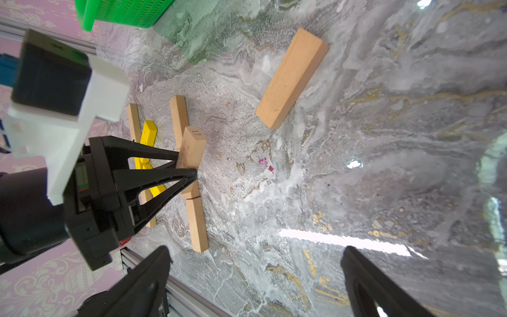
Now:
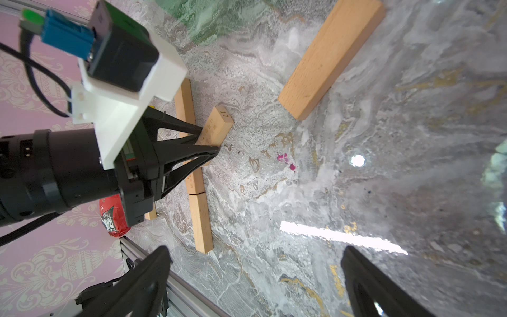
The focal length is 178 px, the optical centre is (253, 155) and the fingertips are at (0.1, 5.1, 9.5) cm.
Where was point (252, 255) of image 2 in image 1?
[242, 250]
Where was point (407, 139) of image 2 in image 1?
[351, 141]
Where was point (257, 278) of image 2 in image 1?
[247, 271]
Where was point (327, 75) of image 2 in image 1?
[290, 93]
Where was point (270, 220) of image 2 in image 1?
[255, 216]
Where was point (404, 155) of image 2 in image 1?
[350, 154]
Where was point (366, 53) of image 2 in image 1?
[318, 76]
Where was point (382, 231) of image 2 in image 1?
[340, 216]
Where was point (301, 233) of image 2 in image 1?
[281, 225]
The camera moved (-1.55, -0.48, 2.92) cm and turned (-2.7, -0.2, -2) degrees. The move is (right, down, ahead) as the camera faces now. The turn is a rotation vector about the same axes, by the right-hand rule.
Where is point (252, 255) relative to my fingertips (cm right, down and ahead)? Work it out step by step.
Match in image 1: (242, 250)
Lens distortion: small
Corrected for the turn = (242, 250) rotated by (2.7, 0.2, 2) degrees = (240, 239)
Disparity in y = 239 - 255 = -16 px
Pixels from centre = 239 - 155 = 84 px
Depth = (focal length × move down - pixels from centre × move ahead) / disparity = (178 × (-0.48) - 84 × 2.92) / (-16) = (-85.44 - 245.28) / (-16) = -330.72 / (-16) = 20.7 cm
Right of the camera ≈ -0.1 cm
Down from the camera ≈ 10.9 cm
Offset = (right, down, depth) - fingertips = (-0.1, 10.9, 20.7) - (0.1, 5.1, 9.5) = (-0.2, 5.8, 11.2) cm
Between the fingers? no
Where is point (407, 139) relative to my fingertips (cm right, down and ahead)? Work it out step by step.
Match in image 1: (351, 141)
Lens distortion: small
Corrected for the turn = (351, 141) rotated by (2.7, 0.2, 2) degrees = (353, 136)
Disparity in x = 353 - 407 = -54 px
Pixels from centre = 353 - 253 = 100 px
Depth = (focal length × move right - pixels from centre × move ahead) / disparity = (178 × (-1.55) - 100 × 2.92) / (-54) = (-275.9 - 292) / (-54) = -567.9 / (-54) = 10.5 cm
Right of the camera = (x - centre x) × depth / focal length = (407 - 253) × 10.5 / 178 = 9.1 cm
Down from the camera = (y - centre y) × depth / focal length = (139 - 155) × 10.5 / 178 = -0.9 cm
Offset = (right, down, depth) - fingertips = (9.1, -0.9, 10.5) - (0.1, 5.1, 9.5) = (9.0, -6.0, 1.0) cm
Between the fingers? no
